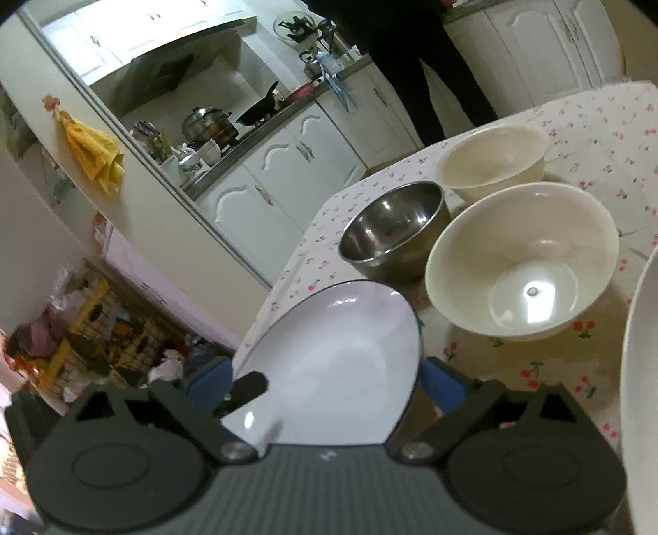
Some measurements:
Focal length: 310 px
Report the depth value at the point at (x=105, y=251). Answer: 37.1 inches.
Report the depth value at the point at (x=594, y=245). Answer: 4.4 inches.
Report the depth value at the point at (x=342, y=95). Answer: 58.0 inches.
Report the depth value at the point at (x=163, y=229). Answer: 29.9 inches.
